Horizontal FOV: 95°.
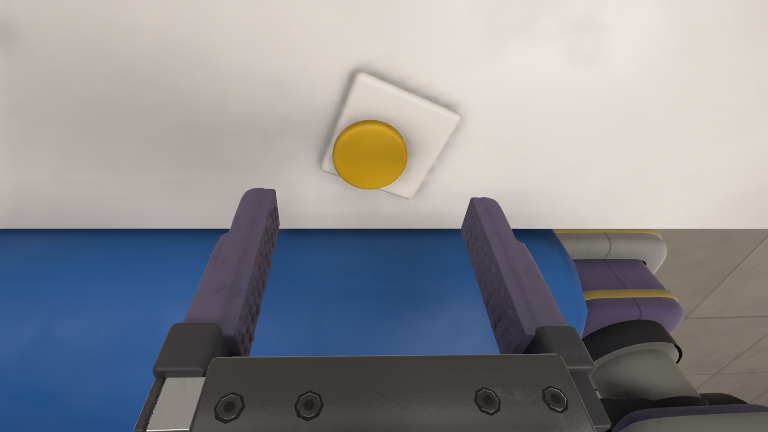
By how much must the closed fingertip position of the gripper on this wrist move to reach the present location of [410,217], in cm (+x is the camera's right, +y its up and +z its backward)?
(1.8, -0.3, -6.6)

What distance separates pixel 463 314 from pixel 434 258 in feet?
0.107

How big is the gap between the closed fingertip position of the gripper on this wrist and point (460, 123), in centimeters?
6.4

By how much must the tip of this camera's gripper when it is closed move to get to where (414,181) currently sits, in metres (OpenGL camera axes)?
(0.018, 0.015, -0.043)

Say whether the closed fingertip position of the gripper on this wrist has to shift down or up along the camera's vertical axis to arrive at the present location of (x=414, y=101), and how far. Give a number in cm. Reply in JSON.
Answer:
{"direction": "up", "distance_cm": 4.6}

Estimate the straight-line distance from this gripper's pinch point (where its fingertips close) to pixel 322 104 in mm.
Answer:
56

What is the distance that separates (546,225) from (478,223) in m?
0.107

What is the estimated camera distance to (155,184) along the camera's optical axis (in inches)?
6.76

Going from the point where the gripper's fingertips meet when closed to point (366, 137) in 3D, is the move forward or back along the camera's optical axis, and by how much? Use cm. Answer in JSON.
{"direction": "forward", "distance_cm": 2.1}

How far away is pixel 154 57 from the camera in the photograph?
136 millimetres

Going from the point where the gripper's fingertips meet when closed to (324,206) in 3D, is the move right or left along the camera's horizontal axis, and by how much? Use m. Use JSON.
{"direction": "left", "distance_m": 0.028}

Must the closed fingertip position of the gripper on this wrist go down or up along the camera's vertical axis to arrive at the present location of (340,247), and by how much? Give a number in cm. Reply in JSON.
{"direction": "down", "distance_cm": 1.9}

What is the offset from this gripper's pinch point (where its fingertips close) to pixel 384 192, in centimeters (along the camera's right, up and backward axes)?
(0.4, 1.0, -5.4)

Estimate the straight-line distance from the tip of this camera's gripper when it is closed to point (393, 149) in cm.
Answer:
3.8

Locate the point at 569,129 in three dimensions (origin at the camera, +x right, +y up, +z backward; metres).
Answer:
(0.088, 0.041, -0.168)

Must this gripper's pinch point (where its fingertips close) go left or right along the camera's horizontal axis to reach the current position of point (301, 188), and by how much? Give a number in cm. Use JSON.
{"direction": "left", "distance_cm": 3.8}

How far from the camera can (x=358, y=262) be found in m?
0.189

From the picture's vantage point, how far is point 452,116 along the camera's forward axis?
0.505 ft

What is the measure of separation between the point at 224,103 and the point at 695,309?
7.452 ft

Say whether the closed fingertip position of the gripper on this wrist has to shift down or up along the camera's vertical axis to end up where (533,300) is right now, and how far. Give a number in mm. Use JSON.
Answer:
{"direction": "down", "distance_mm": 25}
